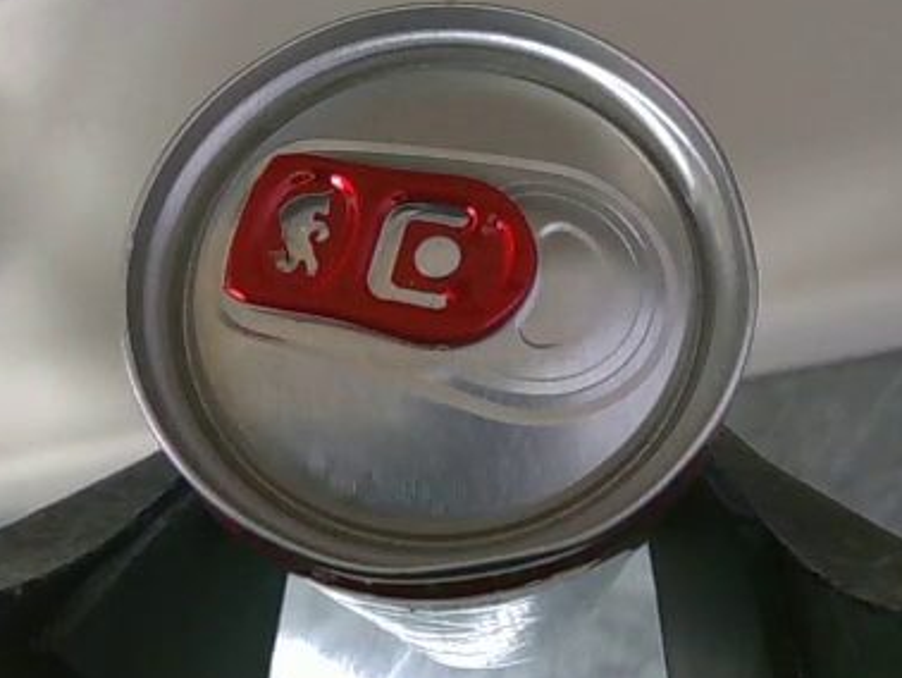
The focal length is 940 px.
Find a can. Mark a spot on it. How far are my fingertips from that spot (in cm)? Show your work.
Where the fingertips would meet: at (471, 400), depth ≈ 14.9 cm
Can: at (442, 270), depth ≈ 9.0 cm
Forward = object depth - fingertip depth = 9.0 - 14.9 = -5.9 cm
Right of the fingertips ≈ -0.1 cm
Down from the fingertips ≈ -2.0 cm
Straight-line distance = √(forward² + right² + down²) = √((-5.9)² + (-0.1)² + (-2.0)²) = 6.2 cm
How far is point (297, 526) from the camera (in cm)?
8.9
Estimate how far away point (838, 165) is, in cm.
22.9
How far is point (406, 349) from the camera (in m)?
0.090
